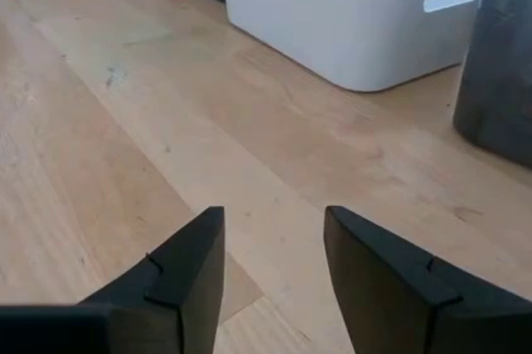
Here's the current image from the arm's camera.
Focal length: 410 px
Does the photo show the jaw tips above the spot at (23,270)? Yes.
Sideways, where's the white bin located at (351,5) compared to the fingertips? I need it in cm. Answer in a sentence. The left-right offset of the white bin located at (351,5) with respect to the end effector is 5.9 cm to the right.
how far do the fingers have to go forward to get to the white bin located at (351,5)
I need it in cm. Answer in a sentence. Only counting the approach direction, the white bin located at (351,5) is forward of the fingertip plane by 16.1 cm.
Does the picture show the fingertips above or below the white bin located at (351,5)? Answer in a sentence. The fingertips appear below the white bin located at (351,5) in the picture.
